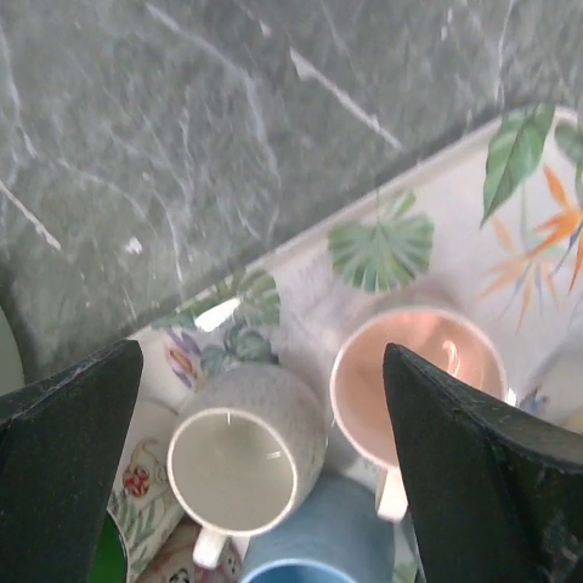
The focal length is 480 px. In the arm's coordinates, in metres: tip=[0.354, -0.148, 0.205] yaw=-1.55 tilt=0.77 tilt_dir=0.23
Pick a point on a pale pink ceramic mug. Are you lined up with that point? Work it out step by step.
Pale pink ceramic mug: pixel (424, 327)
Spot straight below the gripper: (339, 291)
Error right in the picture ~ 0.057 m
Error up in the picture ~ -0.024 m
Picture right, in the arm's axes = (cos(yaw), sin(yaw)) = (cos(-1.55), sin(-1.55)) = (0.021, -1.000)
Picture up, in the arm's axes = (-sin(yaw), cos(yaw)) = (1.000, 0.021)
Move = error right * picture right + error up * picture up = 0.057 * (0.021, -1.000) + (-0.024) * (1.000, 0.021) = (-0.023, -0.058) m
New position = tip + move = (0.354, -0.148) + (-0.023, -0.058) = (0.331, -0.206) m
Length of the move = sqrt((-0.023)**2 + (-0.058)**2) = 0.062 m
Lined up (within 0.02 m)? 0.062 >= 0.02, so no
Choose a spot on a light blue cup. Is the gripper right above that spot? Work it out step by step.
Light blue cup: pixel (333, 541)
Spot straight below the gripper: (339, 291)
Error right in the picture ~ 0.004 m
Error up in the picture ~ -0.142 m
Picture right, in the arm's axes = (cos(yaw), sin(yaw)) = (cos(-1.55), sin(-1.55)) = (0.021, -1.000)
Picture up, in the arm's axes = (-sin(yaw), cos(yaw)) = (1.000, 0.021)
Move = error right * picture right + error up * picture up = 0.004 * (0.021, -1.000) + (-0.142) * (1.000, 0.021) = (-0.142, -0.007) m
New position = tip + move = (0.354, -0.148) + (-0.142, -0.007) = (0.212, -0.155) m
Length of the move = sqrt((-0.142)**2 + (-0.007)**2) = 0.142 m
Lined up (within 0.02 m)? 0.142 >= 0.02, so no
